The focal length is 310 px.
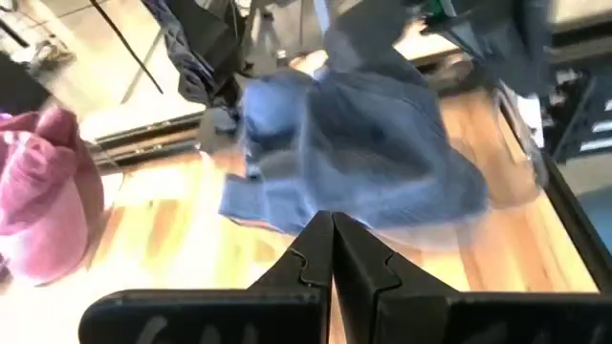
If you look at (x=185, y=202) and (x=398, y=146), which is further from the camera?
(x=185, y=202)

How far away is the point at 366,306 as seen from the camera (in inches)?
2.61

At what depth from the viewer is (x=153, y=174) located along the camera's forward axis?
480 mm

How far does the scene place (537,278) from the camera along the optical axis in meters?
0.27

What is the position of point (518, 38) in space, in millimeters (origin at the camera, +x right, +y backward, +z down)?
(114, -166, -74)

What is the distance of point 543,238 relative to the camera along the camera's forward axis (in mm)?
283

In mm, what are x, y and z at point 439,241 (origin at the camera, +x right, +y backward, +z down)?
(129, -304, 66)

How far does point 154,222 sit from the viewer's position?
16.70 inches

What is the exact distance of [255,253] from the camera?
35.5 centimetres

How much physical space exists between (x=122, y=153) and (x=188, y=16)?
0.28 meters

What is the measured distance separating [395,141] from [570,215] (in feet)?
0.65

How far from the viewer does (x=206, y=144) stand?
463 millimetres

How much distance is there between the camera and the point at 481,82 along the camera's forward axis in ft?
1.31

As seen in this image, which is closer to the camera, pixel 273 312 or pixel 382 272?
pixel 273 312

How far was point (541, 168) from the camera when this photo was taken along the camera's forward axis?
1.035 feet

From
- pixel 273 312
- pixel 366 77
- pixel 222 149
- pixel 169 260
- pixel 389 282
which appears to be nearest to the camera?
pixel 273 312

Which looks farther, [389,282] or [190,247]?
[190,247]

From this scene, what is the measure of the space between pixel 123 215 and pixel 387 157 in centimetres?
39.7

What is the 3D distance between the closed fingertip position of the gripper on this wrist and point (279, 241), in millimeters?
257

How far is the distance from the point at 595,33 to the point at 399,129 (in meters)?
0.37

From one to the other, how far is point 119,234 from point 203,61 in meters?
0.27

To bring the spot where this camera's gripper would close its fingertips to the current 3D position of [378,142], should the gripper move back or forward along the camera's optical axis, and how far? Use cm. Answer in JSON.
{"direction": "forward", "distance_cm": 12.8}

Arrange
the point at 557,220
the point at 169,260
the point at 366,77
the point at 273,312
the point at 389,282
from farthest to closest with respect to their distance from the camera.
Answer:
1. the point at 169,260
2. the point at 557,220
3. the point at 366,77
4. the point at 389,282
5. the point at 273,312

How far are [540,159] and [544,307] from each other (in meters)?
0.36

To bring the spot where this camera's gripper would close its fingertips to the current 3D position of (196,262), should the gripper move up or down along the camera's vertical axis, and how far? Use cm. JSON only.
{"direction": "down", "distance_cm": 8.6}

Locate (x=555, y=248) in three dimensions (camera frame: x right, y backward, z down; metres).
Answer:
(0.222, -0.276, 0.067)

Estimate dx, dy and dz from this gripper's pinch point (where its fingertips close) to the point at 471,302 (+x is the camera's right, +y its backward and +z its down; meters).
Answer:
(0.008, 0.075, -0.005)
